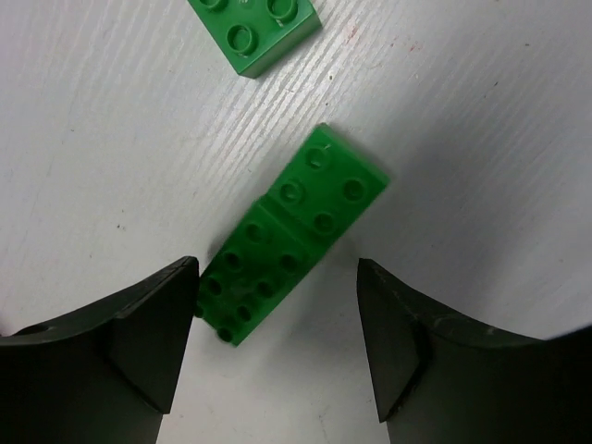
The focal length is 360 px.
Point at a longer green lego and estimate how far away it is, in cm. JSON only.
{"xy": [327, 185], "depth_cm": 12.2}
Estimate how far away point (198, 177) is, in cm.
15.3
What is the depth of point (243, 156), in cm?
14.7
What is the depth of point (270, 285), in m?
0.134
